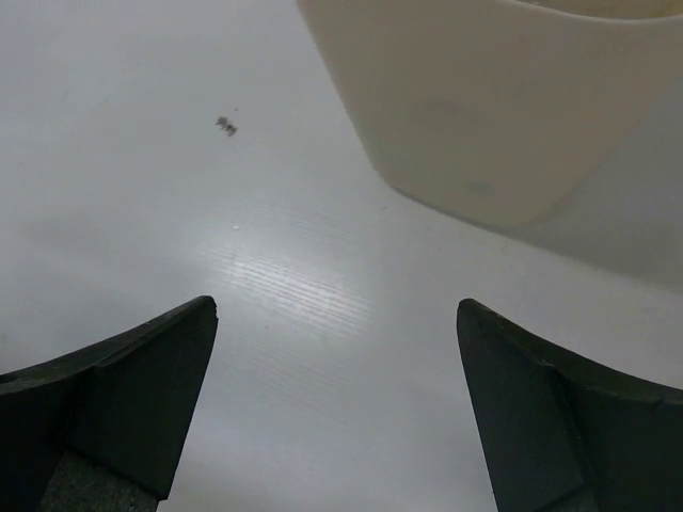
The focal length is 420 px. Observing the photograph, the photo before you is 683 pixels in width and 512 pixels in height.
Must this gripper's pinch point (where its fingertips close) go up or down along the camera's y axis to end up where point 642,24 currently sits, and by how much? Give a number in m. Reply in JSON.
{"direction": "up", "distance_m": 0.089}

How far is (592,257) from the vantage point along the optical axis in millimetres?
360

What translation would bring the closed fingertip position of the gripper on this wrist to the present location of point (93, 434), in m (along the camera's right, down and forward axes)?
(-0.044, 0.016, -0.069)

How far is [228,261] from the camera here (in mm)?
426

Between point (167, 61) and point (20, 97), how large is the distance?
21.1cm

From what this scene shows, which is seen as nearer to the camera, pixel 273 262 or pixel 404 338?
pixel 404 338

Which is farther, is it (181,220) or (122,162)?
(122,162)

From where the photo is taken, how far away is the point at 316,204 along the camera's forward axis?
0.423m

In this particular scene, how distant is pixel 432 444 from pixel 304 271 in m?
0.191

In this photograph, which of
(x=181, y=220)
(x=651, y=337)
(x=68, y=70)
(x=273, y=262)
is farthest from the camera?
(x=68, y=70)

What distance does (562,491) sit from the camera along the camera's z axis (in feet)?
0.248

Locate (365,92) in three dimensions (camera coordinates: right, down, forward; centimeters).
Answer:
(0.9, -9.5, 24.6)

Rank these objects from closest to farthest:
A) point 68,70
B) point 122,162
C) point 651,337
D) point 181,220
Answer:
point 651,337, point 181,220, point 122,162, point 68,70

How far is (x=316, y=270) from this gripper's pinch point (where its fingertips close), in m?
0.258

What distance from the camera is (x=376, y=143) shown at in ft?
1.050

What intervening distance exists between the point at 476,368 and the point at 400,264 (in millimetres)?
266

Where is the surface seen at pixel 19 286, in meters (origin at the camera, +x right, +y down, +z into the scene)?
(-0.375, 0.038, 0.469)

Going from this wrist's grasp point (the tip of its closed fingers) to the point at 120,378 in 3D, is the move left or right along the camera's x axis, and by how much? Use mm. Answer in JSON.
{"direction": "left", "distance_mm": 43}

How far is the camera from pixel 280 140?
0.450 meters

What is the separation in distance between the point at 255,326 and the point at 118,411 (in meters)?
0.321

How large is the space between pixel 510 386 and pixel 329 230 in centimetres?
32.4

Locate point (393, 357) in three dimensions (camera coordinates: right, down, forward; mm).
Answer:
(37, 93, 372)

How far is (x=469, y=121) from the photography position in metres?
0.223

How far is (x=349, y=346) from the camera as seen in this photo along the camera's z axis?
1.253 ft

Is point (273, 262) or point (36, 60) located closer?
point (273, 262)

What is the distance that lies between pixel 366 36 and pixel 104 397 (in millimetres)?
179

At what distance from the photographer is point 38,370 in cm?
8.2
